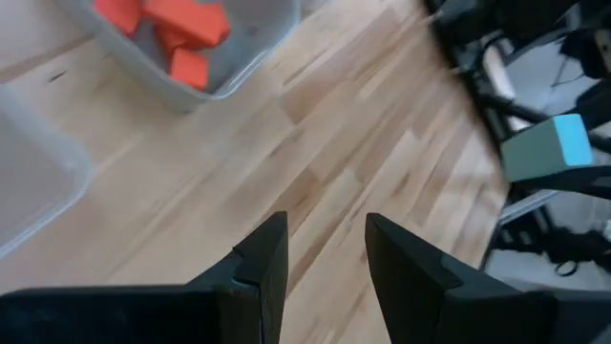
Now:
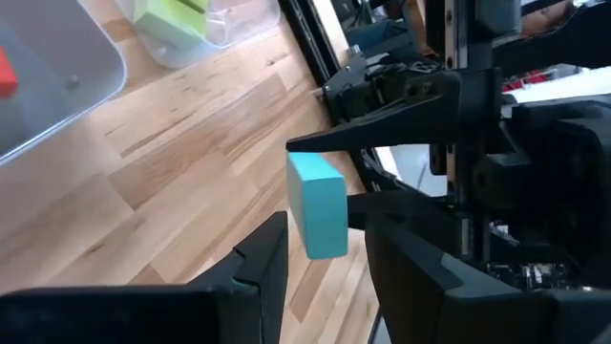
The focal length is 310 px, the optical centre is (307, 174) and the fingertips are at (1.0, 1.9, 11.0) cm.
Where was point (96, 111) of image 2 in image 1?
[276, 50]
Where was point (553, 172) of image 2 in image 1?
out of view
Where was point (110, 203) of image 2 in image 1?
[280, 119]
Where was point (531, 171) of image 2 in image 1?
out of view
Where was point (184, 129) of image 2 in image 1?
[323, 62]
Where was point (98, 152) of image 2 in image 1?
[269, 82]
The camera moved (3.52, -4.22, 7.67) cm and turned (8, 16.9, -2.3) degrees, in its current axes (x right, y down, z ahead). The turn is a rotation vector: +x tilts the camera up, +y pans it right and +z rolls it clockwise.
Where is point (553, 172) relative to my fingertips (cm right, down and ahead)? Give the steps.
Same point in image 1: out of view, so can't triangulate
Depth by eye ~ 13.4 cm
Right of the camera ~ 10.8 cm
Down from the camera ~ -0.1 cm
Offset = (right, down, depth) - fingertips = (10.8, -0.1, 13.4) - (1.0, 1.9, 11.0) = (9.8, -2.0, 2.4) cm
Is that point where the fingertips would close? no
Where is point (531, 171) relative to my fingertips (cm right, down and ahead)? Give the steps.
Same point in image 1: out of view, so can't triangulate
Depth by eye ~ 13.5 cm
Right of the camera = (x - centre x) * depth / focal length = (531 - 307) * 13.5 / 310 = 9.8 cm
Down from the camera = (y - centre y) * depth / focal length = (171 - 174) * 13.5 / 310 = -0.1 cm
Offset = (right, down, depth) - fingertips = (9.8, -0.1, 13.5) - (1.0, 1.9, 11.0) = (8.8, -2.0, 2.5) cm
Is that point where the fingertips would close? no
